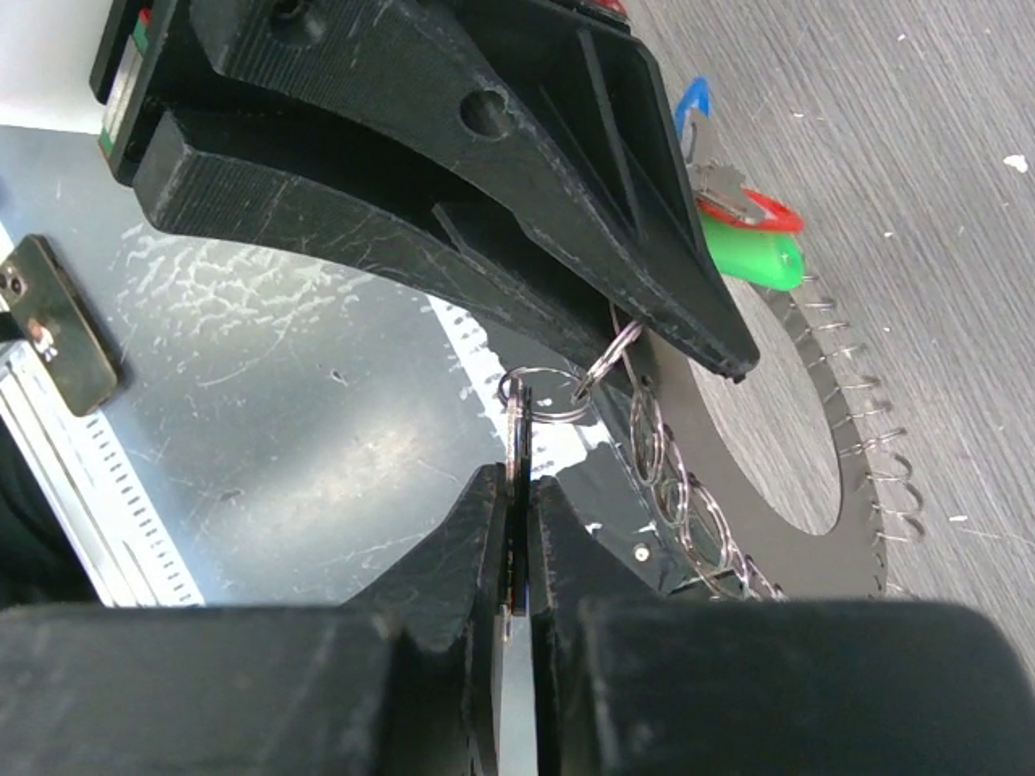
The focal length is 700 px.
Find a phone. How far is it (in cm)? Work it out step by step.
Pixel: (47, 307)
Edges: (13, 252), (103, 402)
Size in the image = sqrt((103 - 13)^2 + (402 - 252)^2) = 175 px
Real size: about 14.8 cm
Distance = focal length * real size / size in the image = 700 * 14.8 / 175 = 59.2 cm
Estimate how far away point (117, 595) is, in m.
0.648
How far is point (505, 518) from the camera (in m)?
0.112
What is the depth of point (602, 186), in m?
0.136
